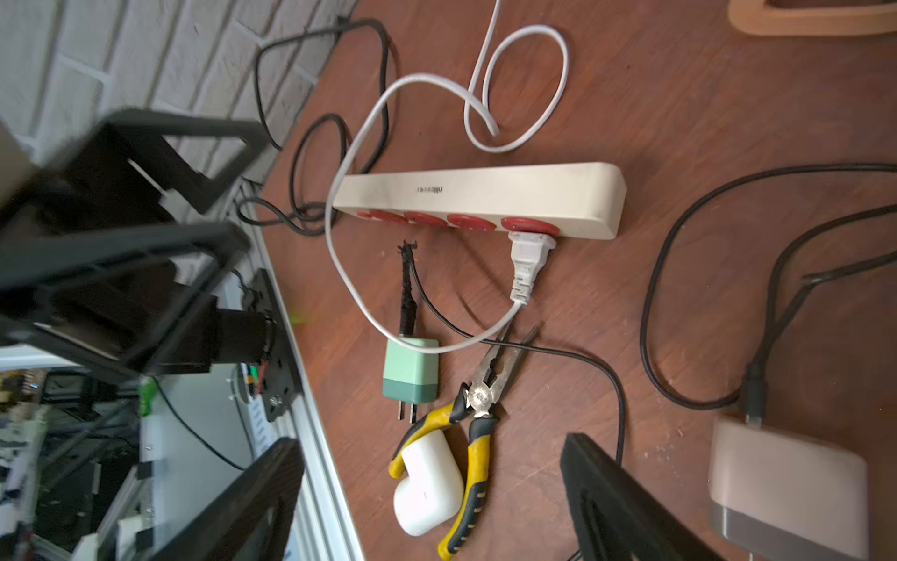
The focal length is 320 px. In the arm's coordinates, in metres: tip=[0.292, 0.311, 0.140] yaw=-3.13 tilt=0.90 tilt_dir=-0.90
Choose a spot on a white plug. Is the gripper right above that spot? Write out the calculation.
White plug: pixel (530, 246)
Where the gripper would land: (563, 400)
Error right in the picture ≈ -0.008 m
Error up in the picture ≈ 0.089 m
Picture right, in the arm's axes = (cos(yaw), sin(yaw)) = (cos(-3.13), sin(-3.13)) = (-1.000, -0.012)
Picture up, in the arm's axes = (-sin(yaw), cos(yaw)) = (0.012, -1.000)
Move = error right · picture right + error up · picture up = -0.008 · (-1.000, -0.012) + 0.089 · (0.012, -1.000) = (0.009, -0.089) m
Goal = tip + move = (0.292, 0.311) + (0.009, -0.089) = (0.301, 0.222) m
Distance to move = √(0.009² + (-0.089)²) = 0.089 m
Lined up (within 0.02 m)? 0.089 ≥ 0.02, so no
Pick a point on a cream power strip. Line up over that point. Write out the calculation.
Cream power strip: pixel (558, 199)
Where the gripper would land: (563, 400)
Error right in the picture ≈ 0.017 m
Error up in the picture ≈ 0.105 m
Picture right, in the arm's axes = (cos(yaw), sin(yaw)) = (cos(-3.13), sin(-3.13)) = (-1.000, -0.012)
Picture up, in the arm's axes = (-sin(yaw), cos(yaw)) = (0.012, -1.000)
Move = error right · picture right + error up · picture up = 0.017 · (-1.000, -0.012) + 0.105 · (0.012, -1.000) = (-0.016, -0.105) m
Goal = tip + move = (0.292, 0.311) + (-0.016, -0.105) = (0.276, 0.206) m
Distance to move = √((-0.016)² + (-0.105)²) = 0.106 m
Lined up before moving (within 0.02 m)? 0.106 ≥ 0.02, so no
